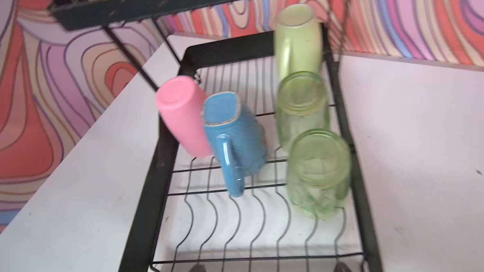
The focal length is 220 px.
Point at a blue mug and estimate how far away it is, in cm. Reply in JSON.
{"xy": [233, 130], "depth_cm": 25.7}
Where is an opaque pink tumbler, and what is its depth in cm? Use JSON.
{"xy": [180, 97], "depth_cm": 28.7}
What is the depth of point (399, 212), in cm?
29.0
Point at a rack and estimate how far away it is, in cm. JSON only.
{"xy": [261, 248], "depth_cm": 28.4}
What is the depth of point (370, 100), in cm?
38.3
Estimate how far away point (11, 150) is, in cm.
43.2
